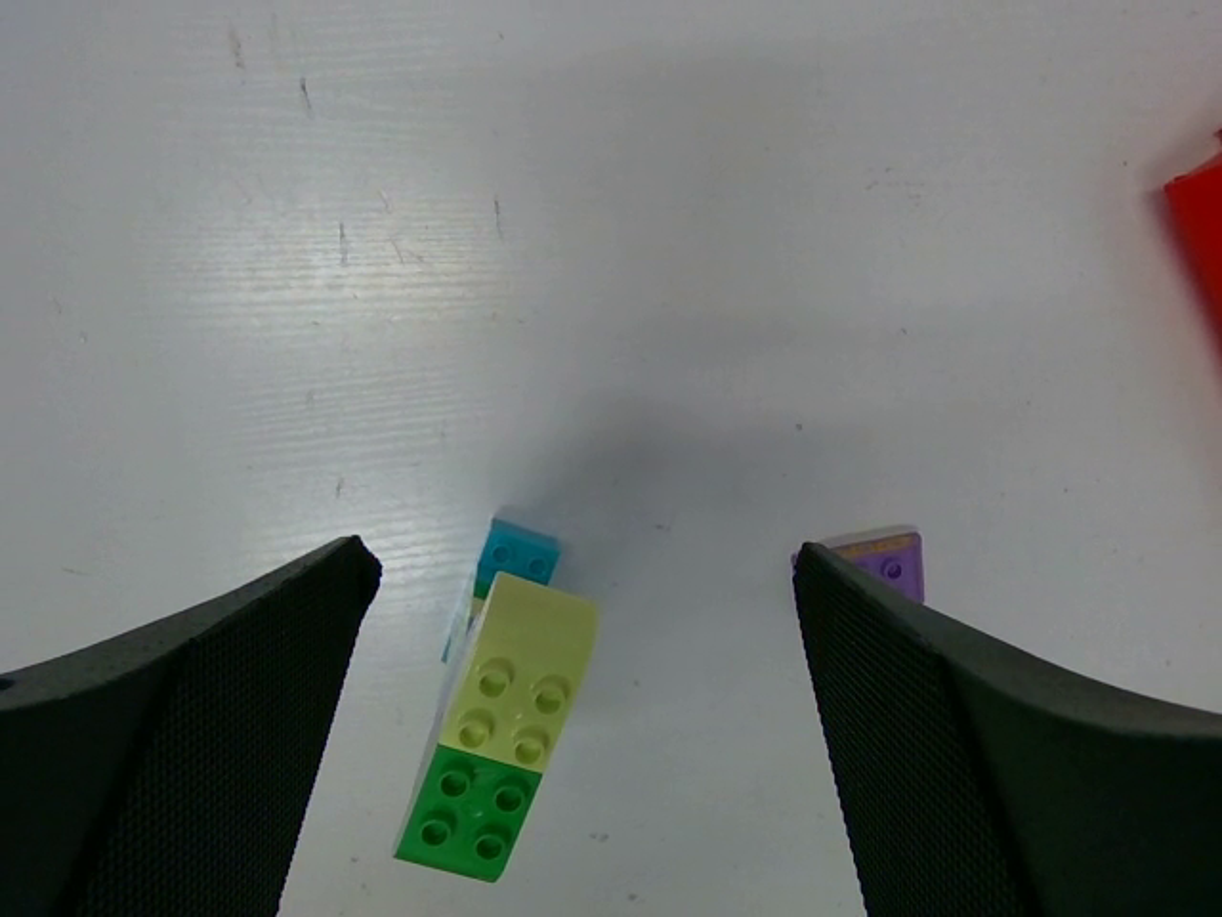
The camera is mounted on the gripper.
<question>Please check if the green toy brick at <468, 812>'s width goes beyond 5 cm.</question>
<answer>No</answer>
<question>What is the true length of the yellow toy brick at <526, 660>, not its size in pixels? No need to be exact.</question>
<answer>5 cm</answer>
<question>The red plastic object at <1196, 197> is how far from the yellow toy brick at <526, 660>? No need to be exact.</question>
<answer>33 cm</answer>
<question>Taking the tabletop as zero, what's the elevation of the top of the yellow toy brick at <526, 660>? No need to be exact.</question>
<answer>13 cm</answer>
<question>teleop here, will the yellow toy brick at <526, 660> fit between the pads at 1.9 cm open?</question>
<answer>No</answer>
